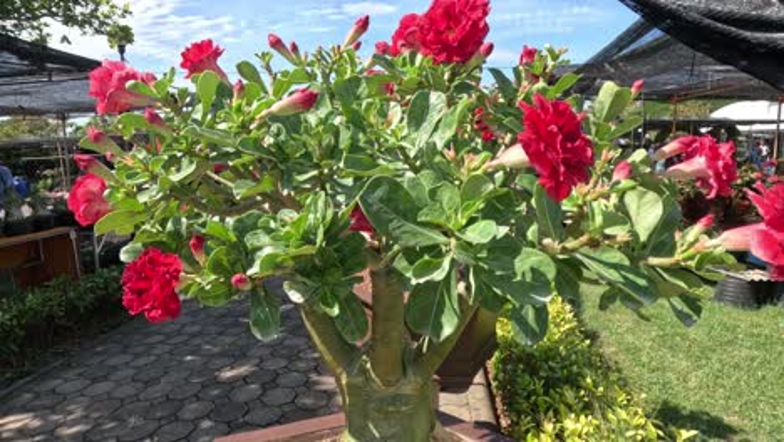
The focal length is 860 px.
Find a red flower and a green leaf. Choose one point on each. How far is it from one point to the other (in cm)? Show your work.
Red flower: at (557, 146), depth ≈ 56.4 cm
Green leaf: at (396, 213), depth ≈ 60.2 cm
Gap in the image plane ≈ 11.4 cm
Depth gap = 60.2 − 56.4 = 3.8 cm
Distance = √(gap in the image plane² + depth gap²) = √(11.4² + 3.8²) = 12.0 cm
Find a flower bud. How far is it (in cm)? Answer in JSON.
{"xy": [294, 104], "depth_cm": 68.7}
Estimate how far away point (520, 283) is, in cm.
59.5
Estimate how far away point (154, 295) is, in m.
0.661
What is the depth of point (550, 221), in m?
0.641
